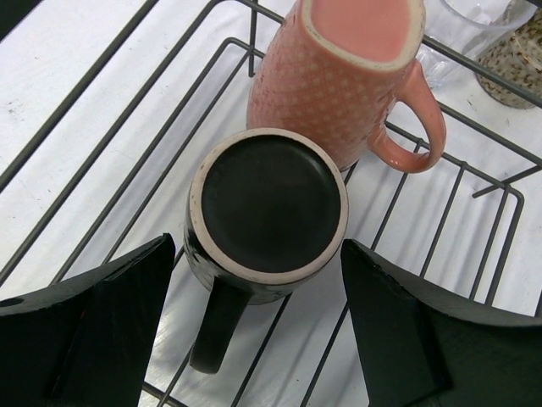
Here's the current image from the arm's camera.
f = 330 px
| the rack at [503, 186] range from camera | 20.3 centimeters |
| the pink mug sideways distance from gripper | right: 2.9 centimeters |
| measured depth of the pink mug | 10.9 centimeters |
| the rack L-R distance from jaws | right: 15.0 centimeters |
